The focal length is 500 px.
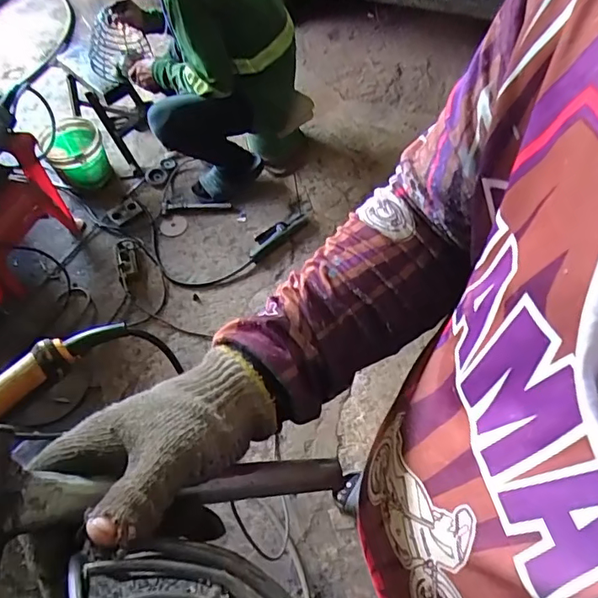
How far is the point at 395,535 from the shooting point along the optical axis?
299 millimetres

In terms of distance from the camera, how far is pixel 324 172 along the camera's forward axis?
1693 millimetres

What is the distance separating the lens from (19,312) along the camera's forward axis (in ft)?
4.745

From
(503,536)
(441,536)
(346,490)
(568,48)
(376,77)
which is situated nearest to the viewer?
(568,48)

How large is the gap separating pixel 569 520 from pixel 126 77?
1554 mm

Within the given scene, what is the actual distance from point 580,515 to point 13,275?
61.26 inches

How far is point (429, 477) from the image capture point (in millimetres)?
280

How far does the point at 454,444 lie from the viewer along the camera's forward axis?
27.3 cm

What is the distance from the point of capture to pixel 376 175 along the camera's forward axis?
1751mm

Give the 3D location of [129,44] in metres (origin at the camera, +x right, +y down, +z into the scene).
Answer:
(-0.480, -0.720, 1.425)

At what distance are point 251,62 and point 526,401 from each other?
135.2cm

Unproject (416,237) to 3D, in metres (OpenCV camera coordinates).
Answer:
(0.080, -0.042, 0.345)

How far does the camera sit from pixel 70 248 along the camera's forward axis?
158.5cm

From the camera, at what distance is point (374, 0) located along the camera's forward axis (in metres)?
1.888

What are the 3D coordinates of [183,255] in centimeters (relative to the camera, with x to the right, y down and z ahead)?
(-36.0, -13.5, 156.7)

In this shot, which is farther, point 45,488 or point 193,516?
point 193,516

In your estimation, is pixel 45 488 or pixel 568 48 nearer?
pixel 568 48

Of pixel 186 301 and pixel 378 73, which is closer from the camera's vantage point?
pixel 186 301

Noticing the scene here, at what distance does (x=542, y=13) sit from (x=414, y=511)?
25.7cm

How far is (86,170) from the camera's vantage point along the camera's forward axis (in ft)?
5.288

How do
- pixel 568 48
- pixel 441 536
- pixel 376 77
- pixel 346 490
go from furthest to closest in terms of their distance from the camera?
1. pixel 376 77
2. pixel 346 490
3. pixel 441 536
4. pixel 568 48

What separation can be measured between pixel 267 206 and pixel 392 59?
797 millimetres

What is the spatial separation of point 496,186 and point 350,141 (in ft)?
5.128
